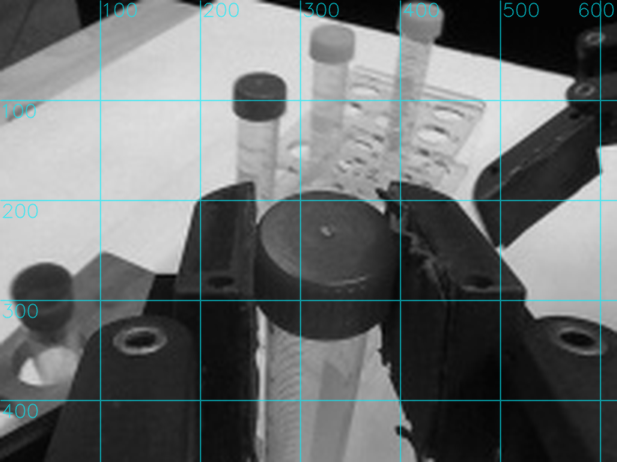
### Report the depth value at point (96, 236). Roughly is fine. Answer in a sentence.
It's about 361 mm away.

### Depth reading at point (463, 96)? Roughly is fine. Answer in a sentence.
That's 363 mm.

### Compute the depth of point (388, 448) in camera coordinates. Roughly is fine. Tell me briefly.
About 275 mm.

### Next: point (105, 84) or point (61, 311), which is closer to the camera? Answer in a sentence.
Point (61, 311) is closer to the camera.

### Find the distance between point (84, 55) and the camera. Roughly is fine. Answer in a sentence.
It's roughly 571 mm from the lens.

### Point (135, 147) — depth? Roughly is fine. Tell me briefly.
430 mm, roughly.

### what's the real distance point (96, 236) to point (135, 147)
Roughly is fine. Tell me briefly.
Estimated: 92 mm.

